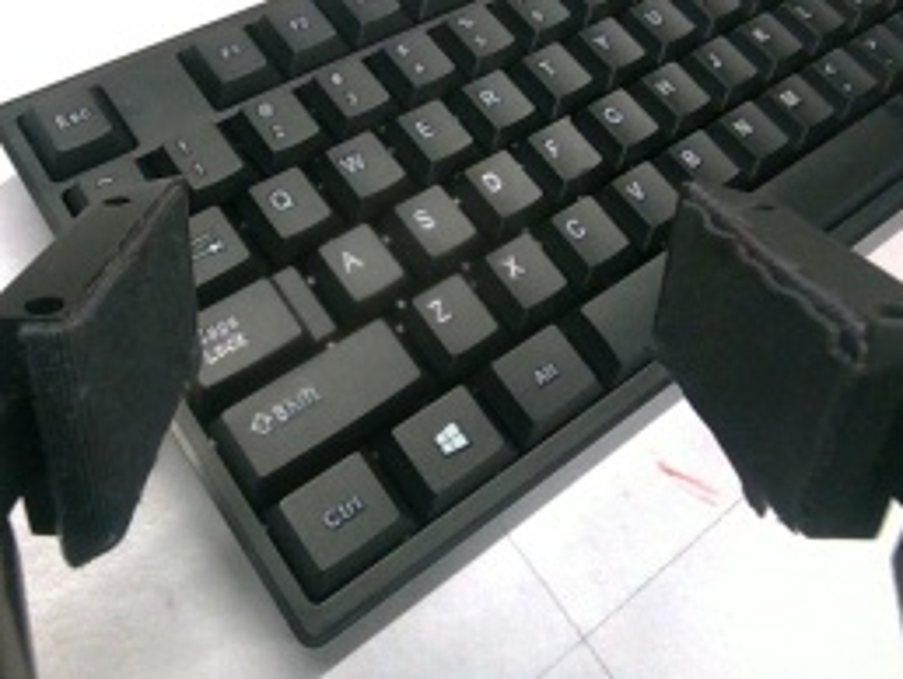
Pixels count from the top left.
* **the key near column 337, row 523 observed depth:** 0.13 m.
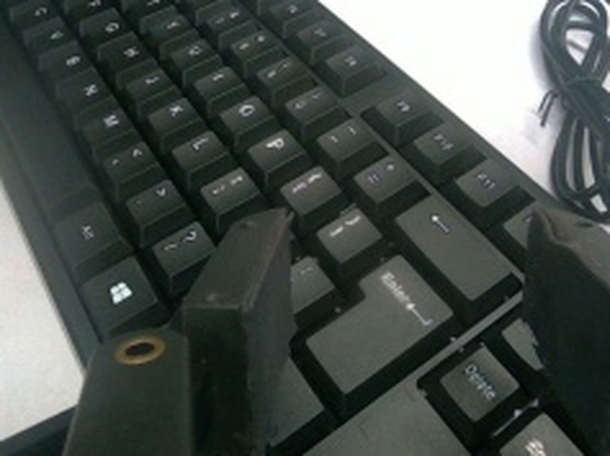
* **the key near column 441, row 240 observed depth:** 0.15 m.
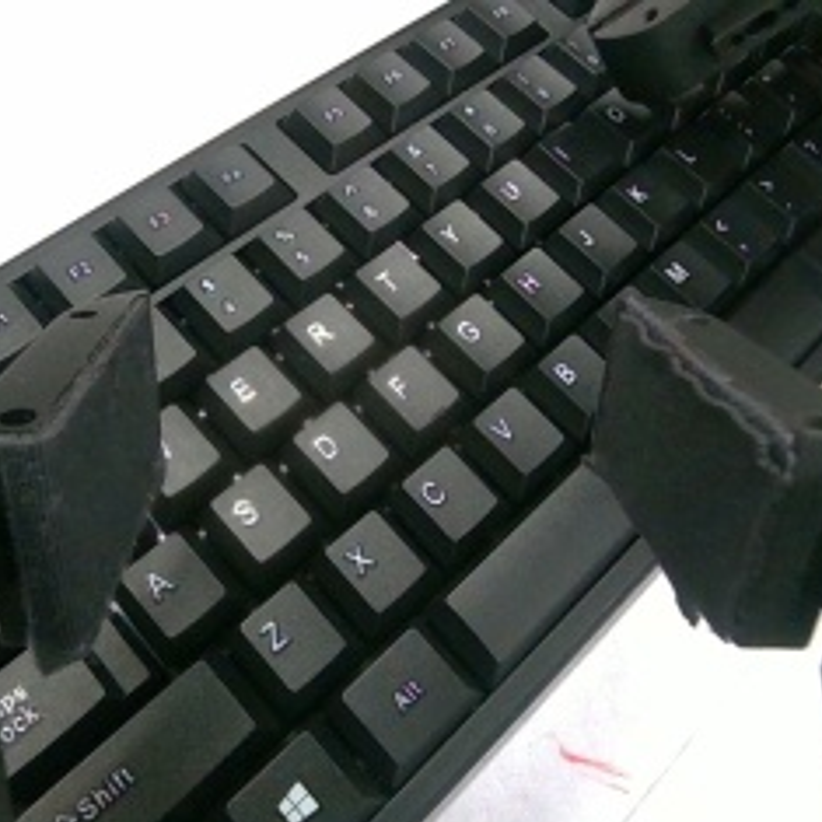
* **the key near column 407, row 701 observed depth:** 0.12 m.
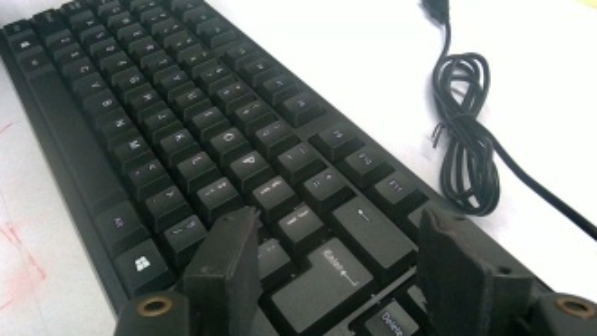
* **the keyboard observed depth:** 0.18 m.
